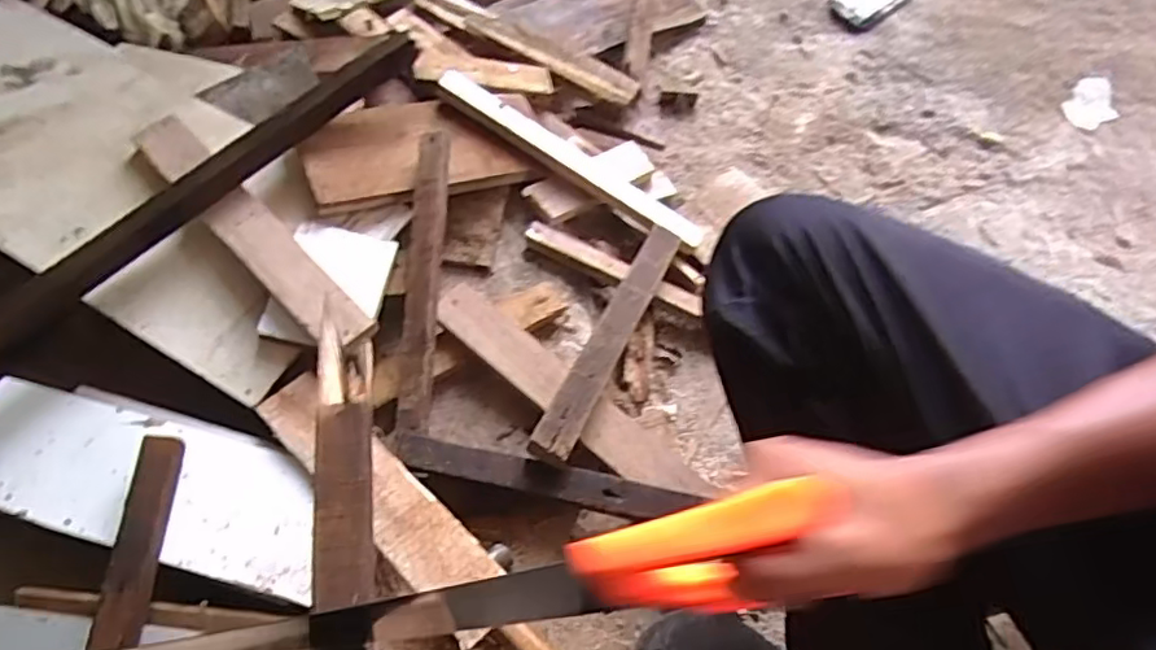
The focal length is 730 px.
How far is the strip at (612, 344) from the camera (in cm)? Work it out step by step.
Opposite edges: (668, 229), (542, 460)
Actual span ≈ 26.1 cm
Span in pixels = √((668 − 542)² + (460 − 229)²) = 263 px
Distance from the camera = focal length × actual span ÷ span in pixels = 730 × 26.1 ÷ 263 = 72.4 cm
